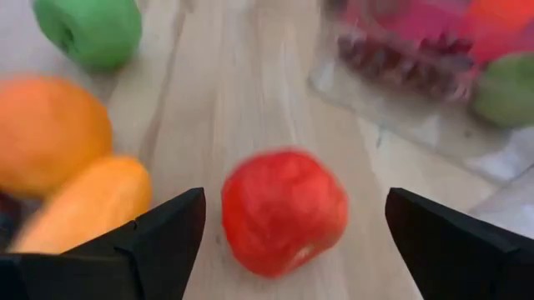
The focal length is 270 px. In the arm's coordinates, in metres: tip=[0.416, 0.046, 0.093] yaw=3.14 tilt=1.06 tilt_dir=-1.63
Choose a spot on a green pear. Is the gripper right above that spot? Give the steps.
Green pear: pixel (503, 101)
Spot straight below the gripper: (286, 221)
Gap right in the image ≈ 0.230 m
Gap up in the image ≈ 0.151 m
Image right, in the arm's axes = (cos(yaw), sin(yaw)) = (cos(3.14), sin(3.14)) = (-1.000, 0.002)
Image up, in the arm's axes = (-sin(yaw), cos(yaw)) = (-0.002, -1.000)
Move = gap right × image right + gap up × image up = 0.230 × (-1.000, 0.002) + 0.151 × (-0.002, -1.000) = (-0.230, -0.151) m
New position = tip + move = (0.416, 0.046) + (-0.230, -0.151) = (0.186, -0.105) m
Distance to move = √((-0.230)² + (-0.151)²) = 0.275 m
Lined up (within 0.02 m)? 0.275 ≥ 0.02, so no
